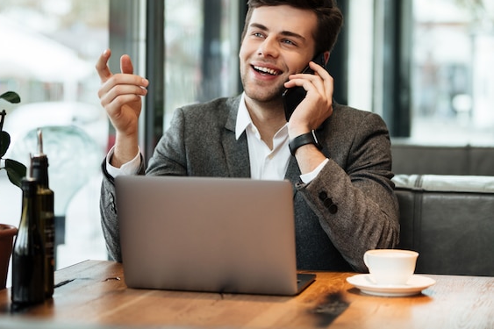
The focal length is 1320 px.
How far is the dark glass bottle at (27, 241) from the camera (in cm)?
218.6
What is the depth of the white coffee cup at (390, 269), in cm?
229.2
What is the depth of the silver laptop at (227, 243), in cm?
223.2
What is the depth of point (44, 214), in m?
2.223
